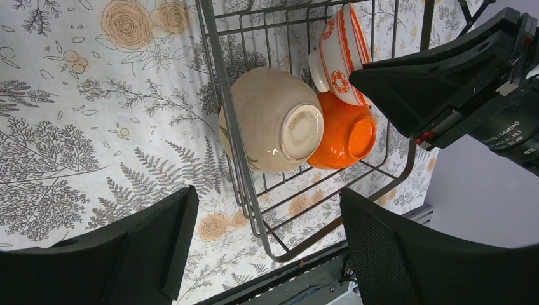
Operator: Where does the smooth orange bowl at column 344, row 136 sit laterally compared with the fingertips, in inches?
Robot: right by 3.6
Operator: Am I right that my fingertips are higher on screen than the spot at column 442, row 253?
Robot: yes
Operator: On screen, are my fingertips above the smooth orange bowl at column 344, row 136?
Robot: no
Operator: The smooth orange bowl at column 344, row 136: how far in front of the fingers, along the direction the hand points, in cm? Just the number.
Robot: 14.9
